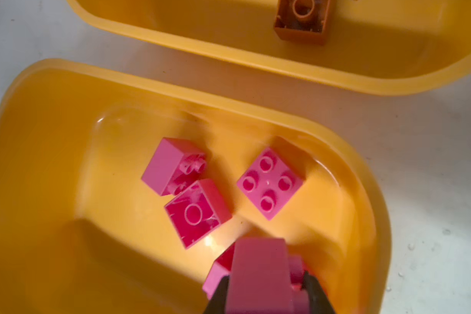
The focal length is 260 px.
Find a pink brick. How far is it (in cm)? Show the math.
Location: (268, 183)
Opposite edges: (251, 165), (287, 201)
Size in pixels = √((287 − 251)² + (201 − 165)²) = 51 px
Physical size ≈ 3.1 cm
Distance = focal length × physical size / size in pixels = 260 × 3.1 / 51 = 15.8 cm
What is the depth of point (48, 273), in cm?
19.6
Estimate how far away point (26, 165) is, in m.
0.185
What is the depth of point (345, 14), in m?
0.169
